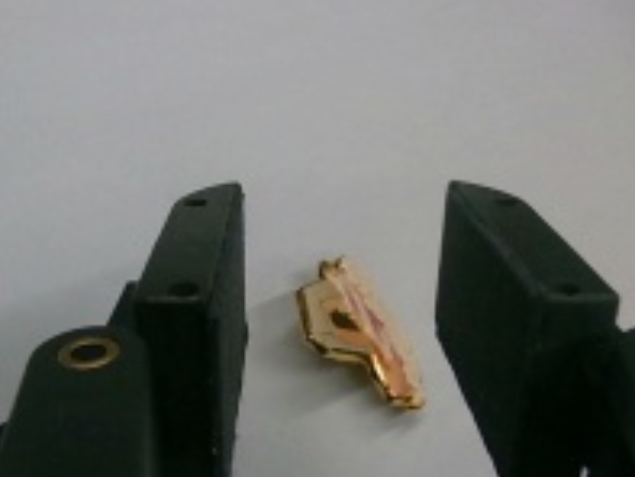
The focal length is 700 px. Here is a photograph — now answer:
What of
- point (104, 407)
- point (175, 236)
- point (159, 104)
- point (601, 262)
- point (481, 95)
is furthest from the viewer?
point (481, 95)

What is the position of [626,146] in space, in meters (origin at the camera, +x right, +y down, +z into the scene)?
(0.101, -0.030, 0.233)

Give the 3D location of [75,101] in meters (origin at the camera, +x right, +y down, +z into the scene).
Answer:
(-0.058, -0.033, 0.168)

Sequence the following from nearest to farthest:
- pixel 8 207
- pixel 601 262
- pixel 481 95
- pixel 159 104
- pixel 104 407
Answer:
pixel 104 407 < pixel 8 207 < pixel 159 104 < pixel 601 262 < pixel 481 95

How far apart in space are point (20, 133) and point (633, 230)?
0.17 metres

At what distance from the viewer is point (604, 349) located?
3.14 inches

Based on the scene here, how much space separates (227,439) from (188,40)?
0.13 meters

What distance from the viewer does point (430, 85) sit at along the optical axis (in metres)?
0.22

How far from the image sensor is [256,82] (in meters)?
0.19

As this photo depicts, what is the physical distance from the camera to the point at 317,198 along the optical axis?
0.577ft

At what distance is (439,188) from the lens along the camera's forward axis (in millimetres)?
193

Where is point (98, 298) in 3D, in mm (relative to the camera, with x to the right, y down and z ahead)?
(-45, 12, 141)

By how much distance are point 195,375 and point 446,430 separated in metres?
0.09

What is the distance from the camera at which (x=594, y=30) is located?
0.27 meters

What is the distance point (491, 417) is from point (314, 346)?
64 mm

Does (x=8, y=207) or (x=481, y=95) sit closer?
(x=8, y=207)

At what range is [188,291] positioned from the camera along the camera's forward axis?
81 millimetres

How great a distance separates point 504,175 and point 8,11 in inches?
5.52

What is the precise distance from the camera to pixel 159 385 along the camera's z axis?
0.260ft

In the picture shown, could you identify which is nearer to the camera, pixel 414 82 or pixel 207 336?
pixel 207 336

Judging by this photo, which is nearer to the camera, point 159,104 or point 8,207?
point 8,207

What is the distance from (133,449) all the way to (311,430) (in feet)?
0.27

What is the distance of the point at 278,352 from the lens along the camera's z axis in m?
0.15
